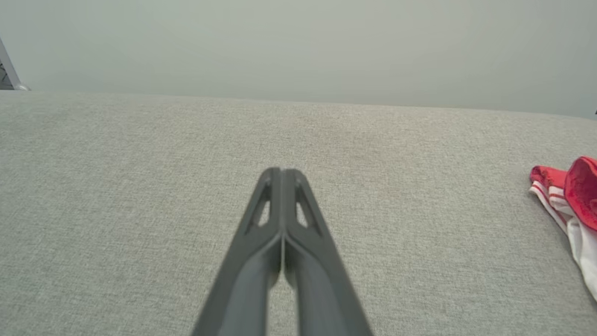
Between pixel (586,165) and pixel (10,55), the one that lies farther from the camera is pixel (10,55).
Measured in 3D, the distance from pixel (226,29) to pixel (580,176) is 0.543 m.
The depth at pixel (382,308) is 0.231 m.
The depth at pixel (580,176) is 0.280 m.
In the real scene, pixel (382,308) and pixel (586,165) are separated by 0.184 m, point to point.
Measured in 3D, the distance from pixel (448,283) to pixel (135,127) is 0.334 m.
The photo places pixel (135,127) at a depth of 0.391 m.
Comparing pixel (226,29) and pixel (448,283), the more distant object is pixel (226,29).
